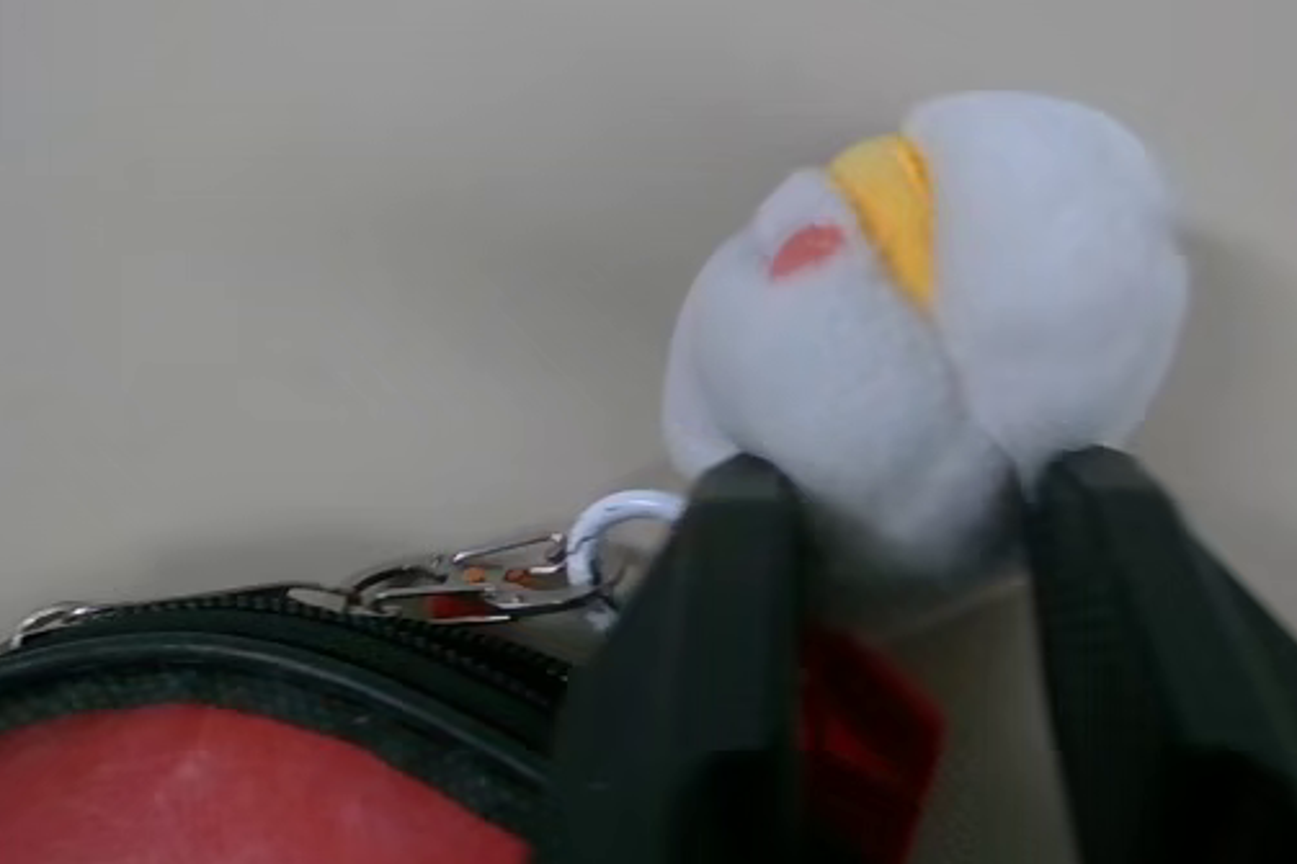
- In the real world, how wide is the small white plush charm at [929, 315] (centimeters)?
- 4.5 cm
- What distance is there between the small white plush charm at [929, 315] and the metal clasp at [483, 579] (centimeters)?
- 6.2 cm
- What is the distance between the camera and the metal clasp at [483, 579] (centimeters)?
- 11.6 cm
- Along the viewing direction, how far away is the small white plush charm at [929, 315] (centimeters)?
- 8.9 cm
